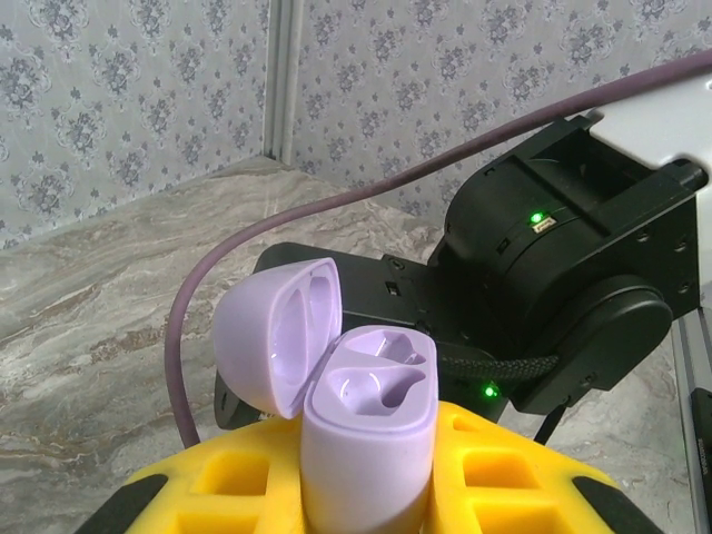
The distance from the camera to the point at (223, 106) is 29 inches.
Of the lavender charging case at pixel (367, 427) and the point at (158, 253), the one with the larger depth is the point at (158, 253).
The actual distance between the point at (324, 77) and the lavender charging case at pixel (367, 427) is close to 32 inches.
